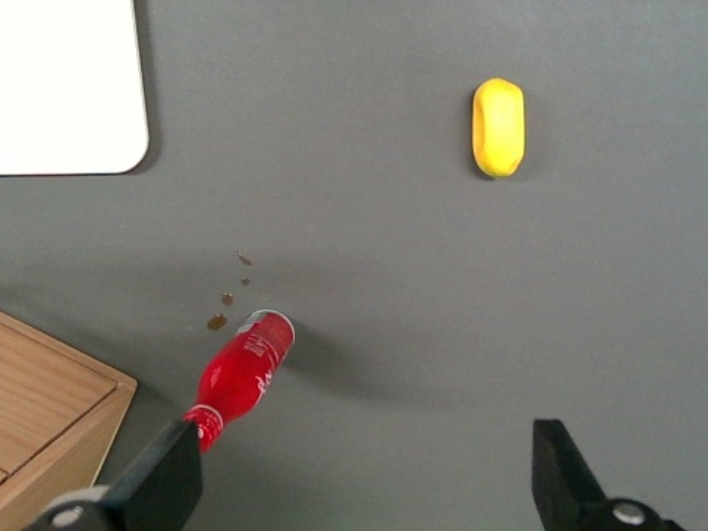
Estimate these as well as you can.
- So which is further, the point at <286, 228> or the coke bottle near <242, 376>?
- That's the point at <286, 228>.
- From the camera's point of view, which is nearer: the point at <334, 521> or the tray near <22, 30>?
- That would be the tray near <22, 30>.
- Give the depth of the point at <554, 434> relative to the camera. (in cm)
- Approximately 12.6 centimetres.
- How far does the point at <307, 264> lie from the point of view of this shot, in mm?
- Roughly 555 millimetres.
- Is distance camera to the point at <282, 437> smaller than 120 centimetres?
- yes
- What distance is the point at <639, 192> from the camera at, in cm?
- That's 49.6 centimetres.
